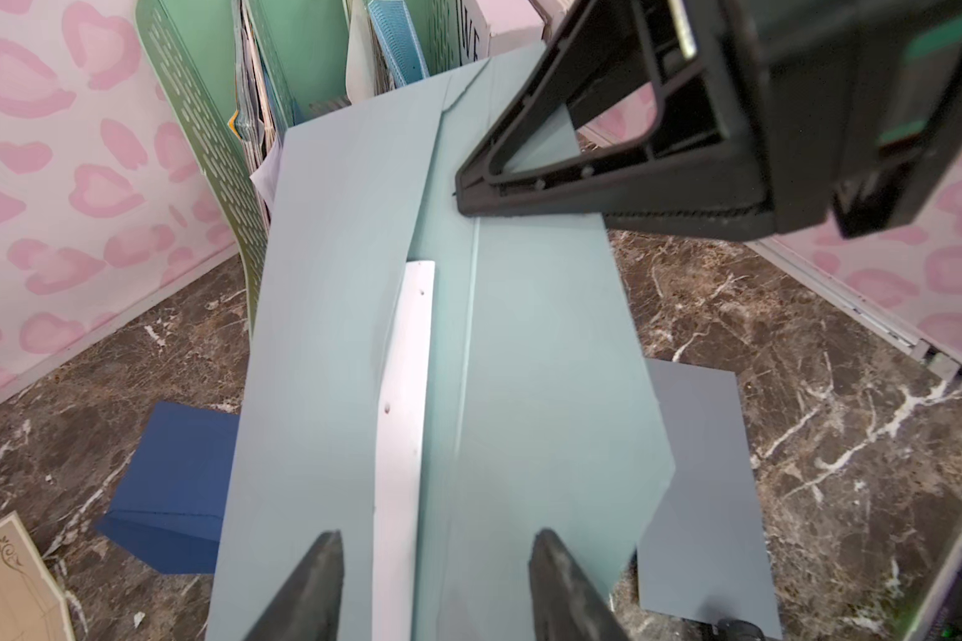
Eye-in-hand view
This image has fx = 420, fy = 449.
The remaining forward travel before the fingers are even with the dark blue paper envelope at [162, 519] is 213 mm.
Measured against the claw, the dark blue paper envelope at [162, 519] lies left.
